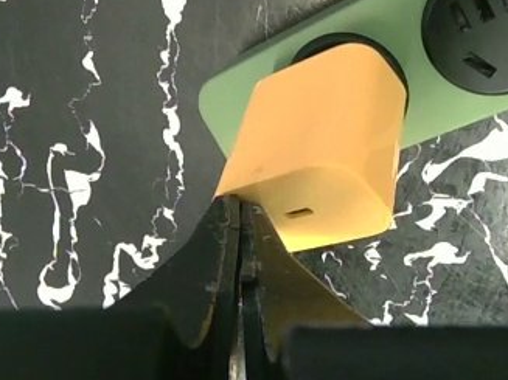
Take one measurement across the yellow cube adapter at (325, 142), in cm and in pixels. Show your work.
Physical size ≈ 4.2 cm
Edges: (239, 132), (398, 152)
Size in pixels = √((398 − 239)² + (152 − 132)²) = 160 px
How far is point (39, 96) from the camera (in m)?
0.260
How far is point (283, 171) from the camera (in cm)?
13.5
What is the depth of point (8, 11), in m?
0.247
